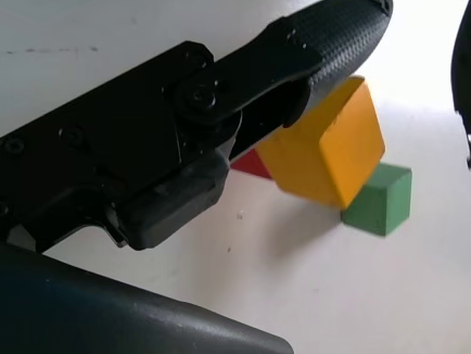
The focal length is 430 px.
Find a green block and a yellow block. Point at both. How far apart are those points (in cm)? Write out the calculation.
Green block: pixel (381, 206), depth: about 35.6 cm
Yellow block: pixel (320, 160), depth: about 19.5 cm
Offset across the image: about 7.5 cm
Depth offset = 35.6 - 19.5 = 16.1 cm
Distance = sqrt(offset across the image^2 + depth offset^2) = sqrt(7.5^2 + 16.1^2) = 17.8 cm
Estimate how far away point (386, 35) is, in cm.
36.4
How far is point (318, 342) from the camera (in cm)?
43.9
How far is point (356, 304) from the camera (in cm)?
47.0
